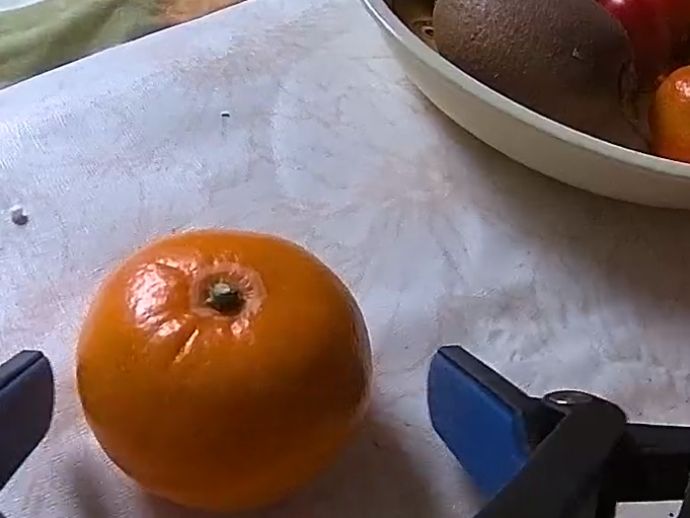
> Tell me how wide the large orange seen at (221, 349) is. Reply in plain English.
About 5.4 centimetres, judging by the image.
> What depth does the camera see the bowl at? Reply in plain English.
I'd estimate 18.0 centimetres.
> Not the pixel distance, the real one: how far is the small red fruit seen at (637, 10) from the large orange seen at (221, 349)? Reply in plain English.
I get 17.6 centimetres.
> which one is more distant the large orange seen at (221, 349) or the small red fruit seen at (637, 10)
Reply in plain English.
The small red fruit, I'd say.
